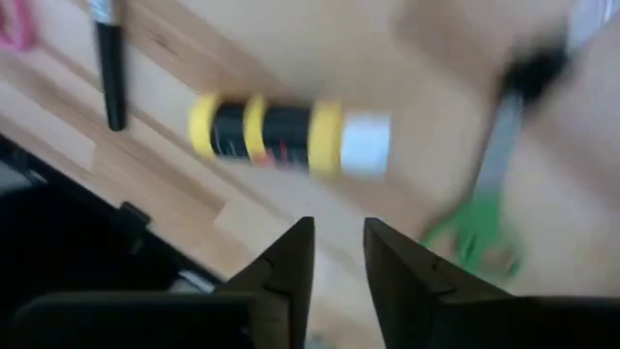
How far forward, along the gripper's axis, is the yellow-and-black paint bottle @ x=292, y=131 from the tips of the jaws in centimeters?
4.0 cm.

Sideways and up-down adjustment to point the claw at the yellow-and-black paint bottle @ x=292, y=131 in centimeters?
1.9 cm to the left; 2.6 cm up.

